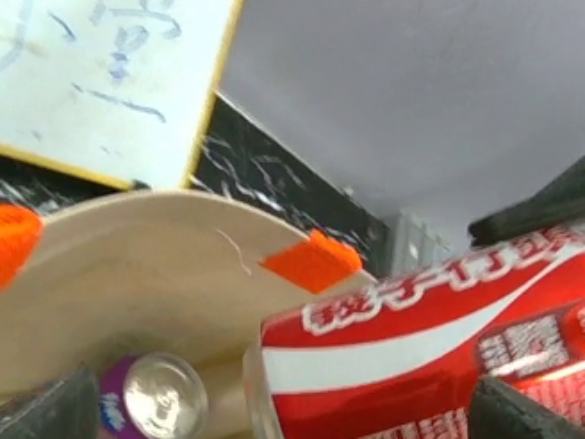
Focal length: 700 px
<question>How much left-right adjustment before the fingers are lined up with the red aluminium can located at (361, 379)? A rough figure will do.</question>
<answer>0.02 meters right</answer>
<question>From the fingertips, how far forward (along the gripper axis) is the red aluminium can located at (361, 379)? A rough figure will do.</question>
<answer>0.02 meters</answer>
